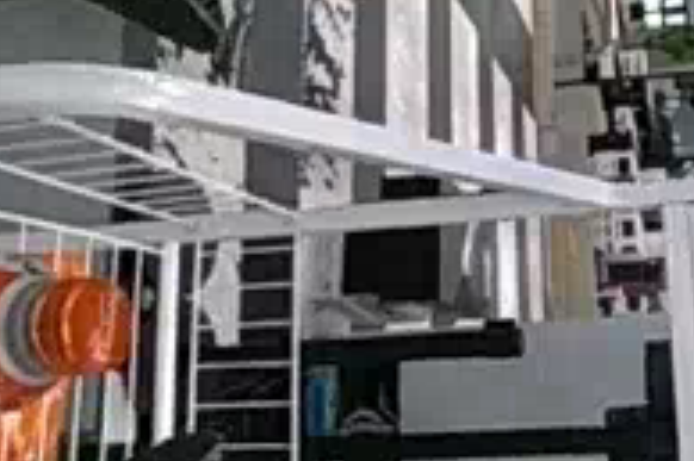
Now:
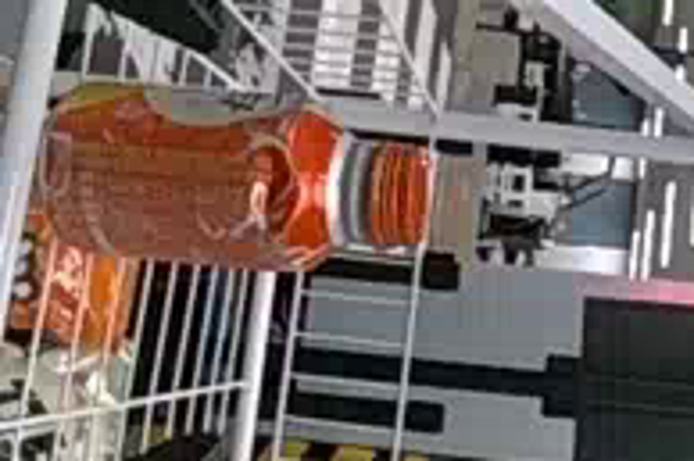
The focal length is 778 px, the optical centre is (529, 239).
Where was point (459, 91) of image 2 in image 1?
[549, 150]
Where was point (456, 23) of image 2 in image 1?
[533, 86]
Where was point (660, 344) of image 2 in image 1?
out of view
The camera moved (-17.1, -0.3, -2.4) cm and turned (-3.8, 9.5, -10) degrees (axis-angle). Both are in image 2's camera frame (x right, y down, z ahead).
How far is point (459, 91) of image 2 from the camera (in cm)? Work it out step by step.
In image 1: (549, 150)
Lens distortion: small
Without the rotation = (549, 150) rotated by (3.8, -9.5, 10) degrees = (440, 90)
Parallax in x = 440 - 459 = -19 px
Pixels from centre = 440 - 529 = -89 px
Depth = (focal length * move right - pixels from centre * move ahead) / parallax = (778 * (-17.1) - (-89) * (-2.4)) / (-19) = (-13303.8 - 213.6) / (-19) = -13517.4 / (-19) = 711.4 cm
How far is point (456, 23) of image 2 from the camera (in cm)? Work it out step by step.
In image 1: (533, 86)
Lens distortion: small
Without the rotation = (533, 86) rotated by (3.8, -9.5, 10) degrees = (435, 22)
Parallax in x = 435 - 456 = -21 px
Pixels from centre = 435 - 529 = -94 px
Depth = (focal length * move right - pixels from centre * move ahead) / parallax = (778 * (-17.1) - (-94) * (-2.4)) / (-21) = (-13303.8 - 225.6) / (-21) = -13529.4 / (-21) = 644.3 cm
